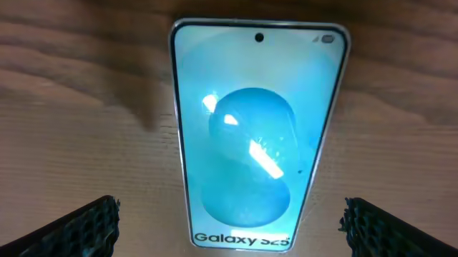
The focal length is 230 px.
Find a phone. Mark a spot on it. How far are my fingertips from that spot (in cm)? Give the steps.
Where the fingertips would meet: pixel (228, 210), depth: about 9.5 cm
Phone: pixel (258, 68), depth: about 9.4 cm
Forward = object depth - fingertip depth = 9.4 - 9.5 = -0.1 cm
Right of the fingertips: about 1.2 cm
Down from the fingertips: about -5.8 cm
Total distance = sqrt(forward^2 + right^2 + down^2) = sqrt((-0.1)^2 + 1.2^2 + (-5.8)^2) = 5.9 cm
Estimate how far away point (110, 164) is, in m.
0.13
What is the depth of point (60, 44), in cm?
9.8
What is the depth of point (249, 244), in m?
0.16
